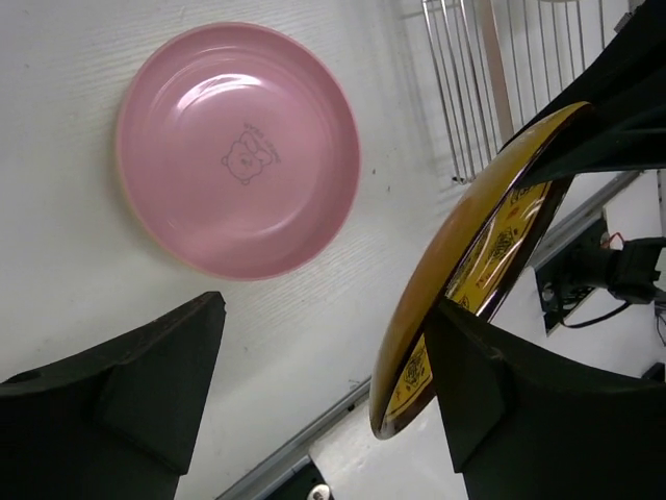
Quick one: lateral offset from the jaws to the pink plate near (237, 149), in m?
left by 0.075
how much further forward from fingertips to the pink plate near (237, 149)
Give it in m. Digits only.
0.199
